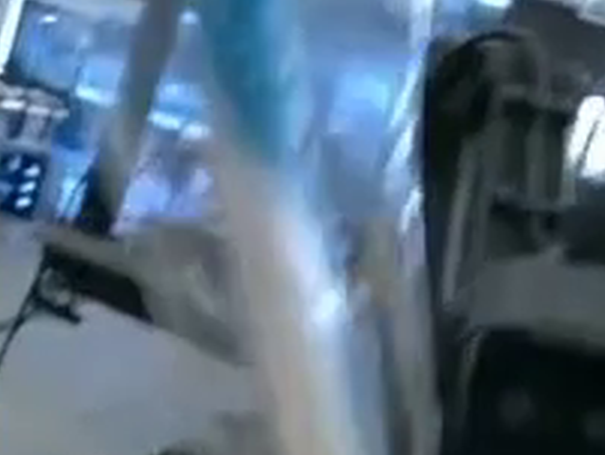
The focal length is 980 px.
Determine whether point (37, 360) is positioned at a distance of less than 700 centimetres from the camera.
yes
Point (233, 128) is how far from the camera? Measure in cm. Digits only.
10.0
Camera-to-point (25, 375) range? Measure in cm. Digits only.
348.9
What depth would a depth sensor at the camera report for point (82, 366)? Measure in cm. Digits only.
383.5
